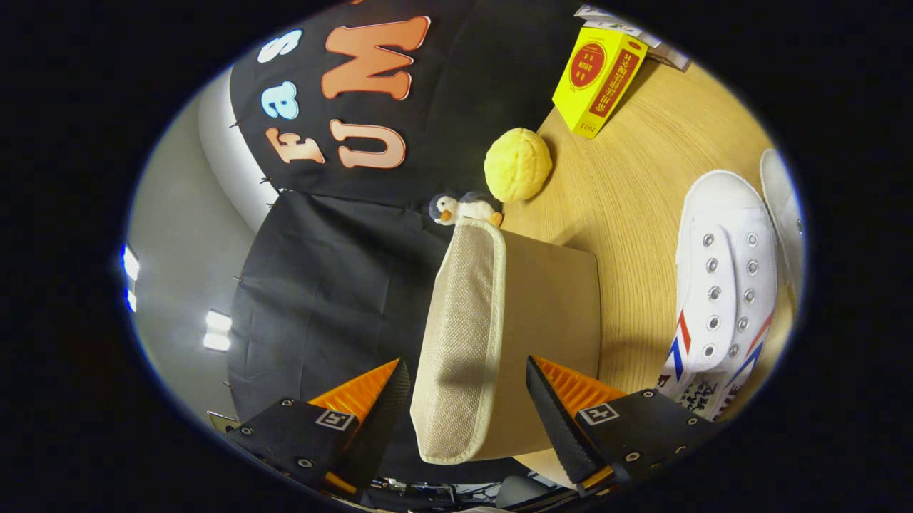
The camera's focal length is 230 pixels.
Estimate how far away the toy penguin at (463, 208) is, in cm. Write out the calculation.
Physical span ≈ 18.4 cm
Edges: (429, 207), (494, 209)
Span in the image = √((494 − 429)² + (209 − 207)²) = 65 px
Depth = focal length × physical span / span in the image = 230 × 18.4 / 65 = 65.1 cm
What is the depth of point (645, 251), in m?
0.17
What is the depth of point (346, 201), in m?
1.09
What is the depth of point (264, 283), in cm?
91.6
